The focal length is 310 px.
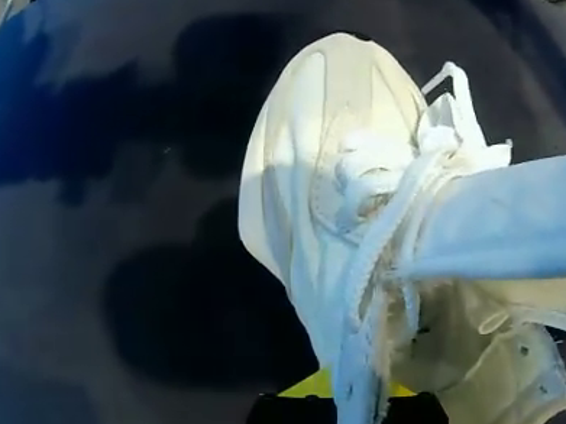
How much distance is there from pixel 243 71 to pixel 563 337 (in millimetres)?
394

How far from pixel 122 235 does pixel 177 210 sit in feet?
0.167

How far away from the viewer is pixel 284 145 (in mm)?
117

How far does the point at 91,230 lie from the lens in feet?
0.707

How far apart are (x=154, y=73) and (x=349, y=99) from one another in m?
0.201

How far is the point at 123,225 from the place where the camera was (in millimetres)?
215

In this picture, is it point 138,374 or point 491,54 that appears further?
point 491,54

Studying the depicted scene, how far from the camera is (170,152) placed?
221 mm

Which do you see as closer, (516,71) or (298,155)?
(298,155)

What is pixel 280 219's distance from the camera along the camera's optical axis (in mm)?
118

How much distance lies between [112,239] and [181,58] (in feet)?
0.513

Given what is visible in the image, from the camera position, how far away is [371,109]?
0.357 ft

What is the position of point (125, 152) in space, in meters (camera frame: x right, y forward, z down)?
(-0.130, 0.223, -0.050)

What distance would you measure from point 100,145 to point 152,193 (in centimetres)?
7.4

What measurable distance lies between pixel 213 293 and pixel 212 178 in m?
0.080

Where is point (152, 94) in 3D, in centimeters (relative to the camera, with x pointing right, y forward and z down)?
(-11.3, 22.9, -9.9)

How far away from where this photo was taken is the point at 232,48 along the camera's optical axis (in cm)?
23.2

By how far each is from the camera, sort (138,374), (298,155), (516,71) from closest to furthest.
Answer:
(298,155)
(138,374)
(516,71)

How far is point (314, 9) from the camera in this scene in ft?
0.778

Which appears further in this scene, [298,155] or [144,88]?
[144,88]

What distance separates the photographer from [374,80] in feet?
0.381

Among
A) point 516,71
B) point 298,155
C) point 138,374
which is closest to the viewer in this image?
point 298,155

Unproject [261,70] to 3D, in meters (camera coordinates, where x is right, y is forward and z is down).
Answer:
(-0.022, 0.228, -0.114)
